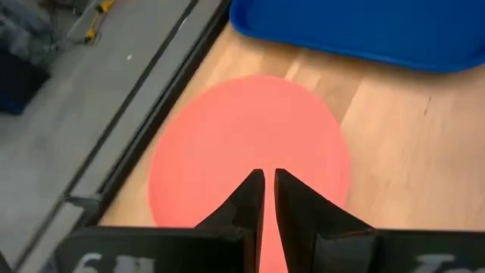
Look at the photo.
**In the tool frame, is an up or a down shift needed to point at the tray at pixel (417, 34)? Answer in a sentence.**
To aim directly at the tray at pixel (417, 34), the end effector must shift, in its own frame, up.

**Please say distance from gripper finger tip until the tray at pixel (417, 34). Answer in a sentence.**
The tray at pixel (417, 34) is located 0.328 metres from the end effector's fingertips.

